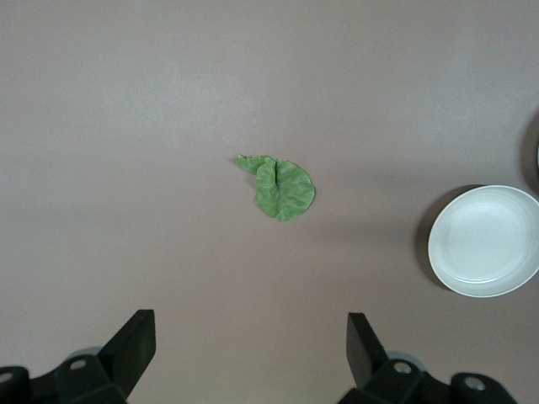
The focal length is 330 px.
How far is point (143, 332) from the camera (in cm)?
13.7
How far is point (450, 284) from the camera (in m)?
0.562
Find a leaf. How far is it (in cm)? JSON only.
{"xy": [285, 188], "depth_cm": 55.9}
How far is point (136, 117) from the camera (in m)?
0.557
